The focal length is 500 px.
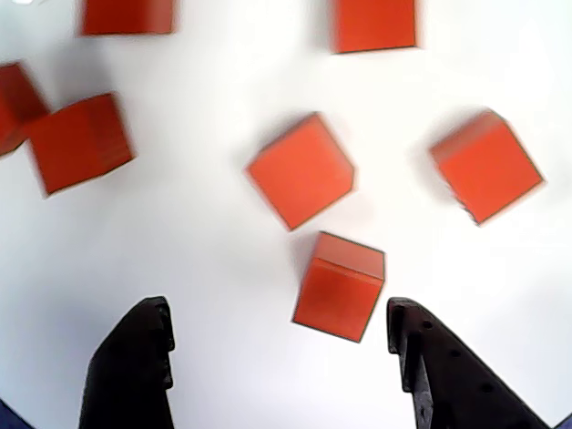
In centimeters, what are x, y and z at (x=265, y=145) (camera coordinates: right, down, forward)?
(-0.6, -2.0, 14.8)

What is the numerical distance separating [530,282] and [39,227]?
0.18 metres

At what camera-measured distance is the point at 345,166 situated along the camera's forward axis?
0.13 m

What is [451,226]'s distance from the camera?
0.14 m

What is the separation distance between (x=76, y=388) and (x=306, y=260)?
12.1cm

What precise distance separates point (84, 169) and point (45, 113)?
39mm

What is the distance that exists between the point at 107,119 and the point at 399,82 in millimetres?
89

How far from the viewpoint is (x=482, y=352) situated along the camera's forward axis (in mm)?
155

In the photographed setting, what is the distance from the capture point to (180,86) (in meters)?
0.15

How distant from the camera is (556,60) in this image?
0.415 ft

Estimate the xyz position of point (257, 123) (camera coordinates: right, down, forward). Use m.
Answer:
(-0.009, -0.027, 0.146)

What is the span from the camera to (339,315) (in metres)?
0.14

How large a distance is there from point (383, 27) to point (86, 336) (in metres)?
0.15

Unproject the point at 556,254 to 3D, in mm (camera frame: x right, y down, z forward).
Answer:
(88, 13, 142)

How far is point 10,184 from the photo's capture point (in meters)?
0.17

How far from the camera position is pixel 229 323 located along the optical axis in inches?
6.48

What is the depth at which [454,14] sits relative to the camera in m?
0.13

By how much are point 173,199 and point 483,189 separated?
3.69 inches
